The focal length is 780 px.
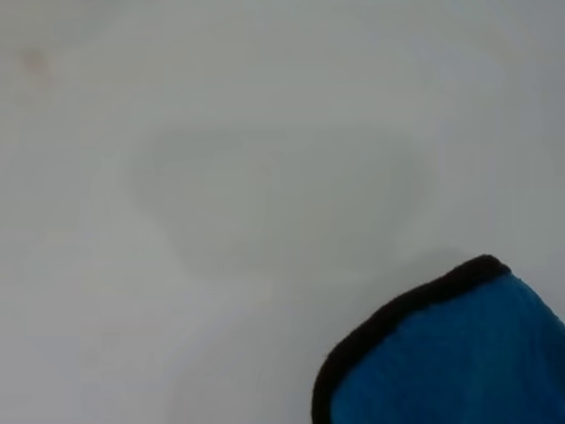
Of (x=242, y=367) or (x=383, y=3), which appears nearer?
(x=242, y=367)

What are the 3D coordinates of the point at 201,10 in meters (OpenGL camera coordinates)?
(-0.035, 0.086, -0.333)

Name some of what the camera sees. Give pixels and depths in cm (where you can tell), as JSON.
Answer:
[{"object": "stain", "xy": [32, 62], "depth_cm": 31.2}, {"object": "rag", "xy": [480, 398]}]

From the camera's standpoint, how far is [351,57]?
1.059 ft

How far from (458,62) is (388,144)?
54 millimetres

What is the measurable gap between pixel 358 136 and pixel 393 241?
47 mm

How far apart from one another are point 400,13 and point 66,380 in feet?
0.671

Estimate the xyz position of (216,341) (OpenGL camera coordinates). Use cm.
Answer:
(-2.1, -4.2, -25.2)

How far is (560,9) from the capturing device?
0.344 meters

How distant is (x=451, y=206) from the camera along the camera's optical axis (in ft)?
0.939

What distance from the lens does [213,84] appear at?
1.021ft

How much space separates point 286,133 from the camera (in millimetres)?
300

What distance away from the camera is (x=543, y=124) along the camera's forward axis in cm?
30.9

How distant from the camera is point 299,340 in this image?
254 millimetres

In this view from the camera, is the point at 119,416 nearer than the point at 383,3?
Yes

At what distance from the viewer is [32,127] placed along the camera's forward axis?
29.5 centimetres

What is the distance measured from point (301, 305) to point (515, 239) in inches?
3.17
